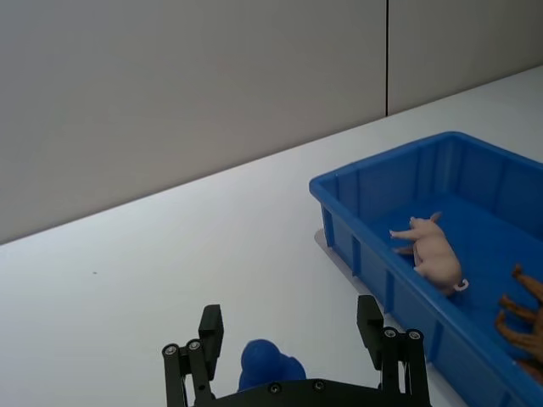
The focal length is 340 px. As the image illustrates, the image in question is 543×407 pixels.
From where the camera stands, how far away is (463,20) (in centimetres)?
57.2

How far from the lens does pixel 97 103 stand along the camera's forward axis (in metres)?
0.426

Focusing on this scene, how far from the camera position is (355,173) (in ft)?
1.058

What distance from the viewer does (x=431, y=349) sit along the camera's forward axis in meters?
0.216

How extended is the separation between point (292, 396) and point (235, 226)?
0.273 meters

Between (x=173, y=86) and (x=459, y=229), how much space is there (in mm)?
388

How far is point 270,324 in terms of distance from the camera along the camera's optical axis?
0.280 m

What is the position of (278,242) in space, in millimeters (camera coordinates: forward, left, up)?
(364, -6, -47)

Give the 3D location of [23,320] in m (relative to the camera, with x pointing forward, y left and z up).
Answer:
(0.319, 0.241, -0.117)

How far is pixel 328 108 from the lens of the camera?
0.554 metres

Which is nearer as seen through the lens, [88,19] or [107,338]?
[107,338]

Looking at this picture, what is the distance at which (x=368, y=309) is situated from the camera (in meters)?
0.170

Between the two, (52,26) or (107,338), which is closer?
(107,338)

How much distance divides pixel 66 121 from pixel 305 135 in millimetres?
347

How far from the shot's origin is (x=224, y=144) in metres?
0.515

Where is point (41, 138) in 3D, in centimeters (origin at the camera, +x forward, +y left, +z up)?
(41.9, 29.3, 7.6)

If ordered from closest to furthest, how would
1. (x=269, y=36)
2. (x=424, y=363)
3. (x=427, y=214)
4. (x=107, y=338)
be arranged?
1. (x=424, y=363)
2. (x=107, y=338)
3. (x=427, y=214)
4. (x=269, y=36)

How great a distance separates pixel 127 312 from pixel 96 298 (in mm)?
46

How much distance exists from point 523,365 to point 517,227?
0.488ft

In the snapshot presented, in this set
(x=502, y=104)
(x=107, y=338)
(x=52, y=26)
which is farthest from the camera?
(x=502, y=104)

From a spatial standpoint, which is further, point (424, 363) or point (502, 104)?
point (502, 104)

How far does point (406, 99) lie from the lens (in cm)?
60.5

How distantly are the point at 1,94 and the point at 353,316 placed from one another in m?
0.453
